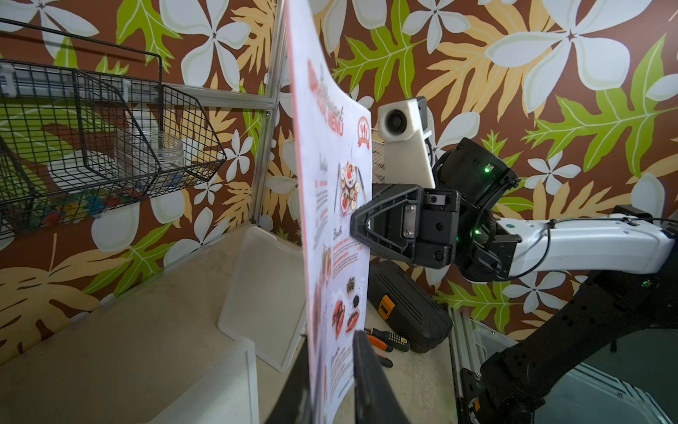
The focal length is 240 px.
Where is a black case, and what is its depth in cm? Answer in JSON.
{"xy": [406, 304], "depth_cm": 61.9}
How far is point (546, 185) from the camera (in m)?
0.58
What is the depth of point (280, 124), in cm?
77.3
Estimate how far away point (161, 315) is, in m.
0.48
